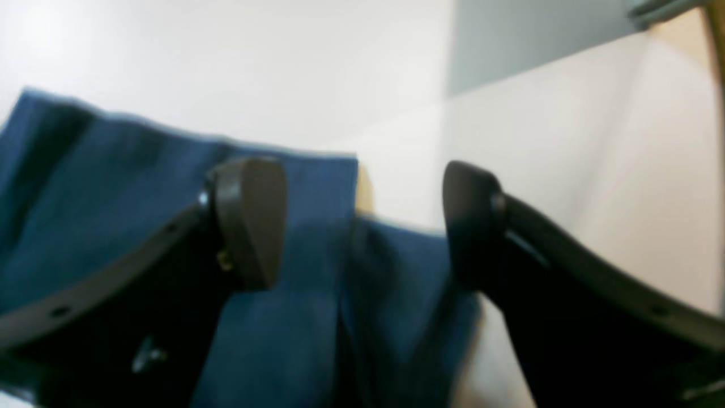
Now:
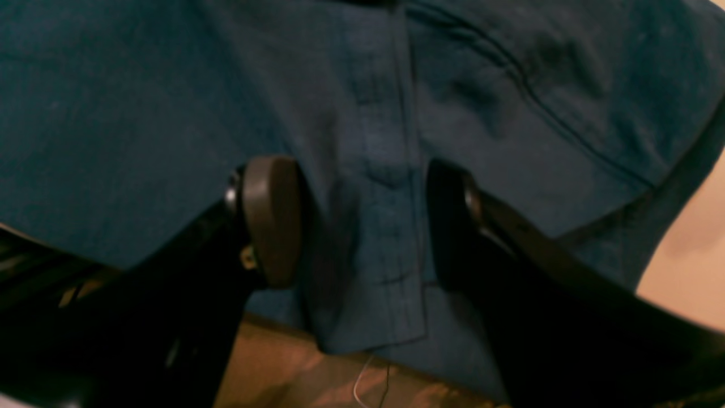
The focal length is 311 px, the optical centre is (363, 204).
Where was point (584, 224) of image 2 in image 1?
out of view
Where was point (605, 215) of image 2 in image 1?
out of view
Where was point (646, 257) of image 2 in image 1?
out of view
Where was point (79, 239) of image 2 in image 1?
moved
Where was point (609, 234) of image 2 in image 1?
out of view
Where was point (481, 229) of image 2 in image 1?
on the gripper
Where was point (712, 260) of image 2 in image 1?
out of view
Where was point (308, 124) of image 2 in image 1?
out of view
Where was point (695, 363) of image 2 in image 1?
on the gripper
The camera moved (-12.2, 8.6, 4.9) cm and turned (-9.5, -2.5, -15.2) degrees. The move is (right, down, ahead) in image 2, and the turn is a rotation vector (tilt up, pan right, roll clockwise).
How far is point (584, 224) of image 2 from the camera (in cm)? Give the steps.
Match in image 1: out of view, so can't triangulate
Estimated depth ~ 12.0 cm
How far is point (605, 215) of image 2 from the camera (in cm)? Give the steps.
Match in image 1: out of view, so can't triangulate
Estimated depth ~ 12.3 cm
